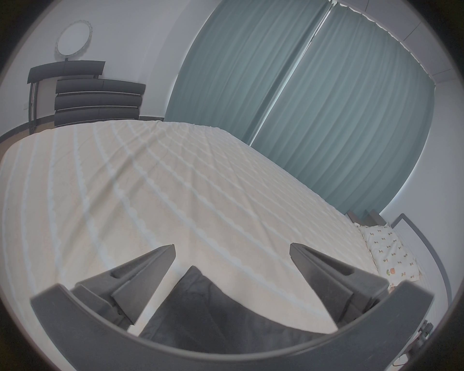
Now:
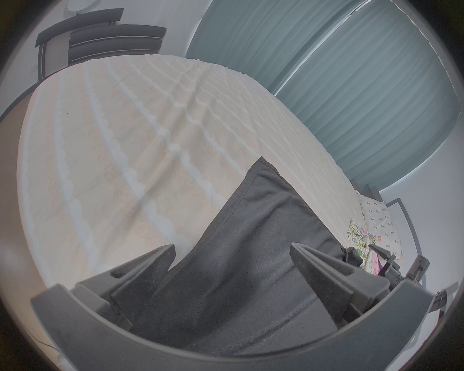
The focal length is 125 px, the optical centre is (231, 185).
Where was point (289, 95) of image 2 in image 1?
[266, 139]
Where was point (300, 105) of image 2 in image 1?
[278, 147]
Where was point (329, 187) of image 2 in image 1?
[321, 250]
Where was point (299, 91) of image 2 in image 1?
[275, 133]
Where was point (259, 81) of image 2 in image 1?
[235, 130]
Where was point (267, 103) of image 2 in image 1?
[235, 157]
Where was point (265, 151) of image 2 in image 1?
[201, 252]
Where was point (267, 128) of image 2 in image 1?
[220, 202]
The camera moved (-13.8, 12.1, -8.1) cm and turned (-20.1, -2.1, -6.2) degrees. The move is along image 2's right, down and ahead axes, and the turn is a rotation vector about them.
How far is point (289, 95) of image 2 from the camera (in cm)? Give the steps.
Match in image 1: (266, 139)
Lens distortion: too large to triangulate
Depth ≈ 112.1 cm
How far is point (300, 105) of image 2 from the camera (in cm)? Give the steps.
Match in image 1: (278, 147)
Lens distortion: too large to triangulate
Depth ≈ 112.9 cm
